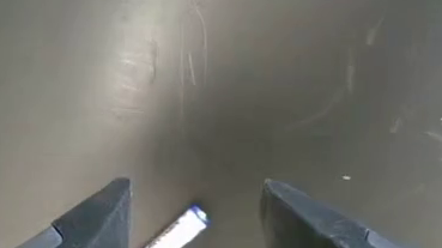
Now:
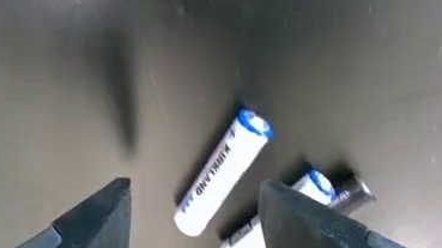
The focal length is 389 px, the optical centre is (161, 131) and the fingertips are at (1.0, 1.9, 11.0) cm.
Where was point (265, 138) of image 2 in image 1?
[204, 225]
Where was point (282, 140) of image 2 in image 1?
[213, 234]
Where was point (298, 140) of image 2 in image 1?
[224, 243]
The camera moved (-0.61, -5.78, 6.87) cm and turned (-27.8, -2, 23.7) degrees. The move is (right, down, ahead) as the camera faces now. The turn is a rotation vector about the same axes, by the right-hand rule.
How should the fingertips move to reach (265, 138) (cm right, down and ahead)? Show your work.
Match in image 1: (204, 225)
Lens distortion: small
Without the rotation = (204, 225) rotated by (27.8, 2, -23.7) degrees = (214, 9)
Parallax in y = 9 - 138 = -129 px
Pixels from centre = 9 - 131 = -122 px
Depth = (focal length * move down - pixels from centre * move ahead) / parallax = (389 * (-5.78) - (-122) * 6.87) / (-129) = (-2248.42 - (-838.14)) / (-129) = -1410.28 / (-129) = 10.9 cm
Right of the camera = (x - centre x) * depth / focal length = (265 - 161) * 10.9 / 389 = 2.9 cm
Down from the camera = (y - centre y) * depth / focal length = (138 - 131) * 10.9 / 389 = 0.2 cm
From the fingertips = (right, down, depth) - fingertips = (2.9, 0.2, 10.9) - (1.0, 1.9, 11.0) = (1.9, -1.7, -0.1) cm
Between the fingers? maybe
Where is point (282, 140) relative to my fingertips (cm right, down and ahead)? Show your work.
Match in image 1: (213, 234)
Lens distortion: small
Without the rotation = (213, 234) rotated by (27.8, 2, -23.7) degrees = (225, 14)
Parallax in y = 14 - 140 = -126 px
Pixels from centre = 14 - 131 = -117 px
Depth = (focal length * move down - pixels from centre * move ahead) / parallax = (389 * (-5.78) - (-117) * 6.87) / (-126) = (-2248.42 - (-803.79)) / (-126) = -1444.63 / (-126) = 11.5 cm
Right of the camera = (x - centre x) * depth / focal length = (282 - 161) * 11.5 / 389 = 3.6 cm
Down from the camera = (y - centre y) * depth / focal length = (140 - 131) * 11.5 / 389 = 0.3 cm
From the fingertips = (right, down, depth) - fingertips = (3.6, 0.3, 11.5) - (1.0, 1.9, 11.0) = (2.6, -1.6, 0.5) cm
Between the fingers? maybe
